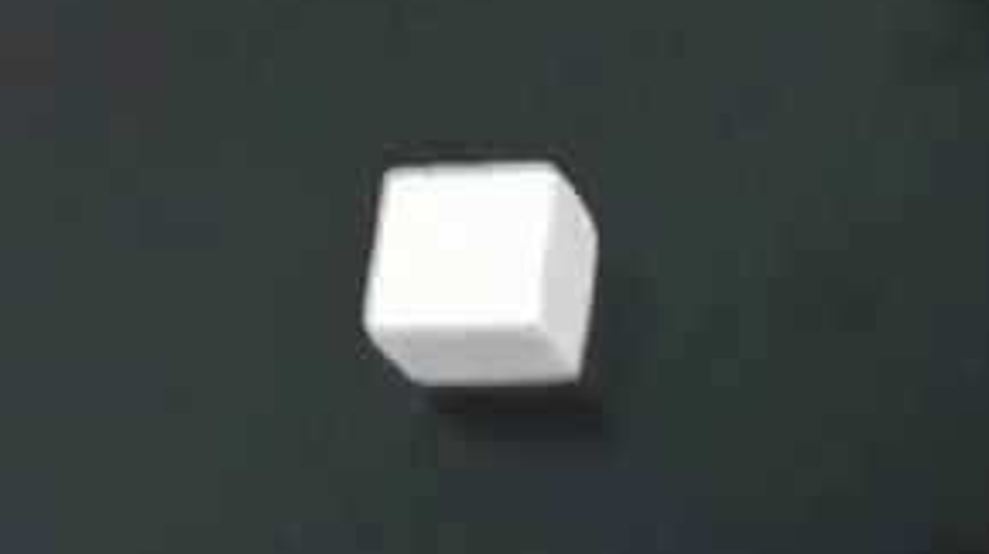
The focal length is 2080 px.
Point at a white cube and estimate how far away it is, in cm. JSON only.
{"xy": [487, 247], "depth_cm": 39.1}
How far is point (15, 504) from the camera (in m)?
0.426
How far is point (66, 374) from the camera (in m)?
0.438
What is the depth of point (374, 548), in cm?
39.7
